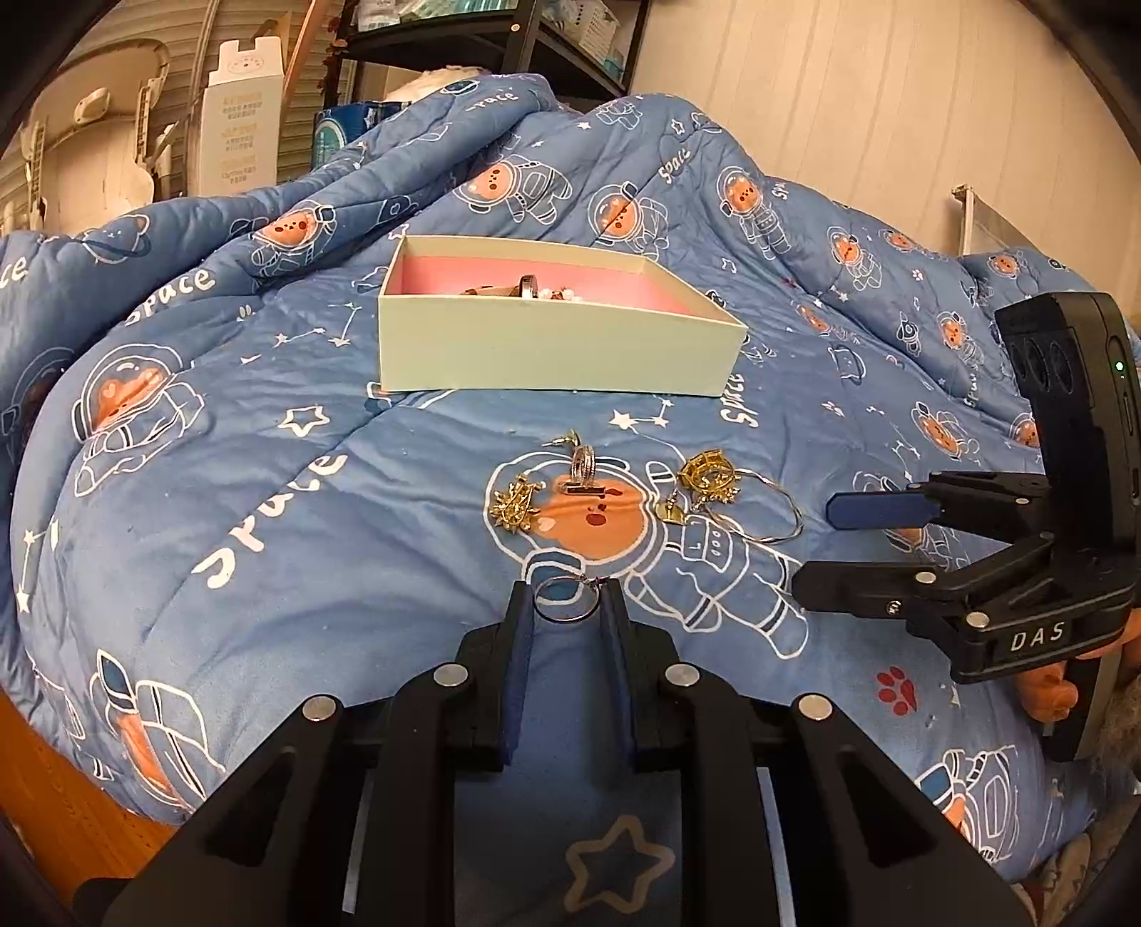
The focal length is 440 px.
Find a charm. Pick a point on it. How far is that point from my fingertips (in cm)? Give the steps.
Where the fingertips would meet: at (569, 594), depth: about 13.1 cm
Charm: at (513, 513), depth: about 15.0 cm
Forward = object depth - fingertip depth = 15.0 - 13.1 = 1.9 cm
Right of the fingertips: about -1.9 cm
Down from the fingertips: about -2.3 cm
Total distance = sqrt(forward^2 + right^2 + down^2) = sqrt(1.9^2 + (-1.9)^2 + (-2.3)^2) = 3.5 cm
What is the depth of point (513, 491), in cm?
15.7
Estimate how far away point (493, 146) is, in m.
0.40
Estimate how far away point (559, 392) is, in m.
0.23
